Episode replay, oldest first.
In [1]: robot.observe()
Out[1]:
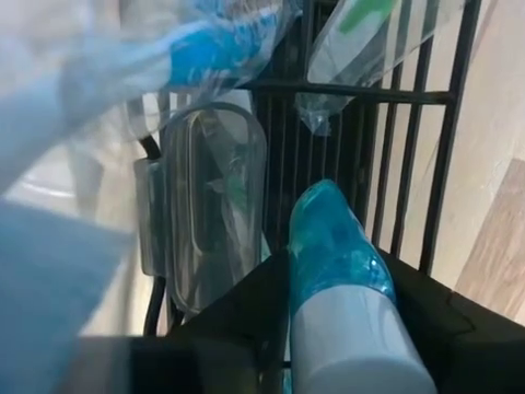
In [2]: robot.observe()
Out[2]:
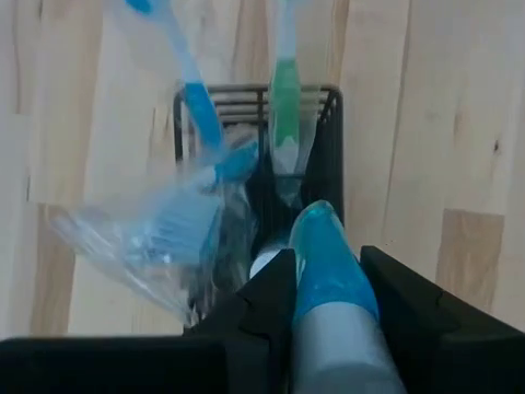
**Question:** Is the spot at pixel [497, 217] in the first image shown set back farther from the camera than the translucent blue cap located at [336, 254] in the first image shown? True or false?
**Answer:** True.

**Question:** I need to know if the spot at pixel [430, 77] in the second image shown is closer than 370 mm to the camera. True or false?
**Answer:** True.

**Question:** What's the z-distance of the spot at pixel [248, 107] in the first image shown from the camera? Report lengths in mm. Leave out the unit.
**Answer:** 159

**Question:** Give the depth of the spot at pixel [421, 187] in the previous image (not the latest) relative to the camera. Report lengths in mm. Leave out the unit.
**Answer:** 179

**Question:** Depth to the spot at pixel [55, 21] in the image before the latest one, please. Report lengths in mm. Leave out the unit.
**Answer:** 160

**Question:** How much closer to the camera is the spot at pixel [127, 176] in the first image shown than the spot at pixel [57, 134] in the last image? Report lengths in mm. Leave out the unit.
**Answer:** 94

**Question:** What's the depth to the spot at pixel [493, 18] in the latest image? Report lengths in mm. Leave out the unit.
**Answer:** 245

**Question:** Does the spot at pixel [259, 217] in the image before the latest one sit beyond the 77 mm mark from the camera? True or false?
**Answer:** True.

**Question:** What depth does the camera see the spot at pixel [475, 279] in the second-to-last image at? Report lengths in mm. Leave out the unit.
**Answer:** 193

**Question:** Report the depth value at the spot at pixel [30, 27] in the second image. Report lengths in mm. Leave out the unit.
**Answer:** 270

